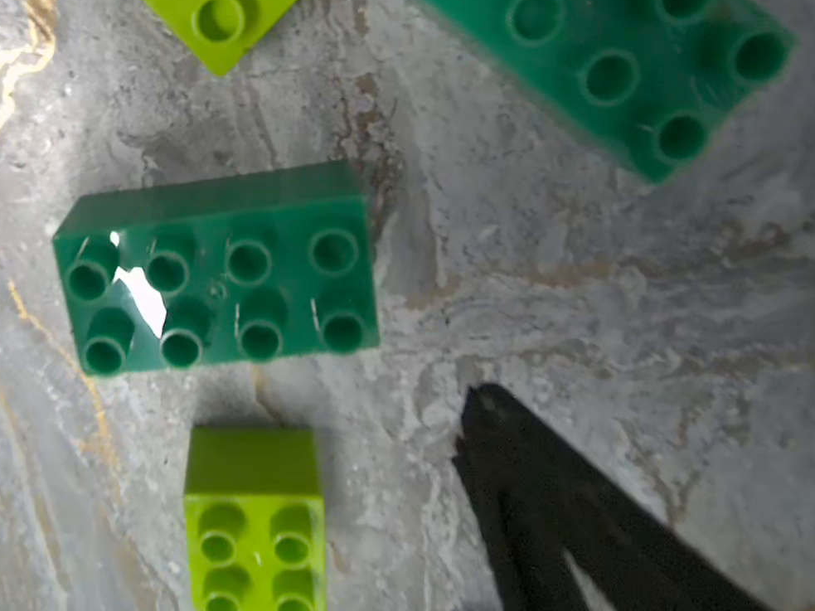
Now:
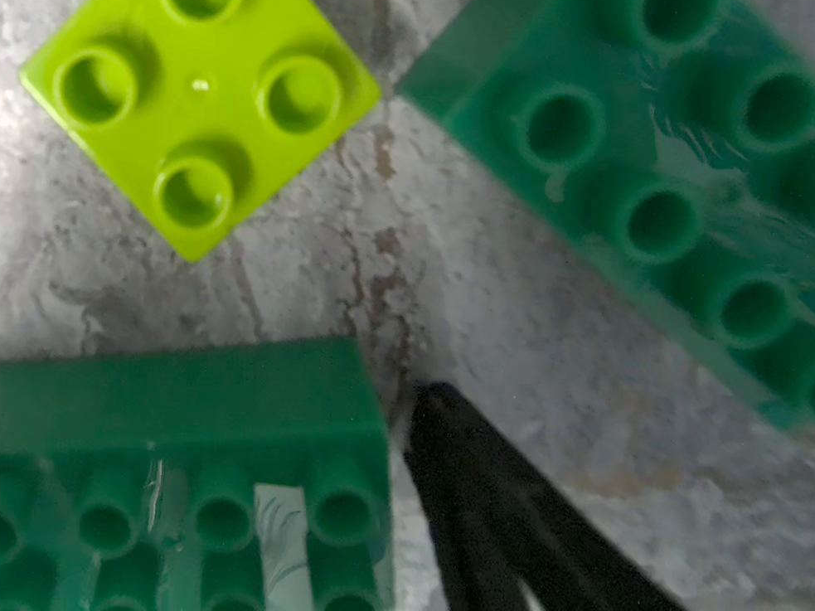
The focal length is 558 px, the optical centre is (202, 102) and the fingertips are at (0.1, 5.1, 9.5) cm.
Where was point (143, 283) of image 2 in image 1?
[186, 128]
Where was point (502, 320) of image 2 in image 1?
[458, 142]
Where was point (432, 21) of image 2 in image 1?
out of view
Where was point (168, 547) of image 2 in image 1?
[211, 298]
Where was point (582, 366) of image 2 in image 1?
[524, 177]
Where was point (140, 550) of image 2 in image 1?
[191, 299]
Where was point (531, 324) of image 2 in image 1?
[482, 144]
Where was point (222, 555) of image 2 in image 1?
[249, 290]
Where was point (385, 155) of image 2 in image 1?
[361, 16]
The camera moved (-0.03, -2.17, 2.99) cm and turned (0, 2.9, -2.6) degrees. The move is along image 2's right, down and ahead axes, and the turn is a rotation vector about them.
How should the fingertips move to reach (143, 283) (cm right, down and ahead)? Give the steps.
Match in image 1: (186, 128)
Lens distortion: small
Corrected for the turn = (186, 128) rotated by (0, -2.9, 2.6) degrees = (157, 127)
Disparity in y = 127 - 283 = -156 px
Pixels from centre = 127 - 102 = 25 px
Depth = (focal length · move down - pixels from centre · move ahead) / disparity = (558 · (-2.17) - 25 · 2.99) / (-156) = (-1210.86 - 74.75) / (-156) = -1285.61 / (-156) = 8.2 cm
Right of the camera ≈ -0.9 cm
Down from the camera ≈ 2.5 cm
Offset = (right, down, depth) - fingertips = (-0.9, 2.5, 8.2) - (0.1, 5.1, 9.5) = (-1.0, -2.6, -1.3) cm
Would the fingertips close on that exact spot? no
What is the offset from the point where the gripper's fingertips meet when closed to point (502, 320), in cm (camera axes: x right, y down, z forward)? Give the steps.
Match in image 1: (458, 142)
Lens distortion: small
Corrected for the turn = (458, 142) rotated by (0, -2.9, 2.6) degrees = (423, 152)
Disparity in y = 152 - 320 = -168 px
Pixels from centre = 152 - 102 = 50 px
Depth = (focal length · move down - pixels from centre · move ahead) / disparity = (558 · (-2.17) - 50 · 2.99) / (-168) = (-1210.86 - 149.5) / (-168) = -1360.36 / (-168) = 8.1 cm
Right of the camera ≈ 4.4 cm
Down from the camera ≈ 3.0 cm
Offset = (right, down, depth) - fingertips = (4.4, 3.0, 8.1) - (0.1, 5.1, 9.5) = (4.3, -2.1, -1.4) cm
Would the fingertips close on that exact spot? no
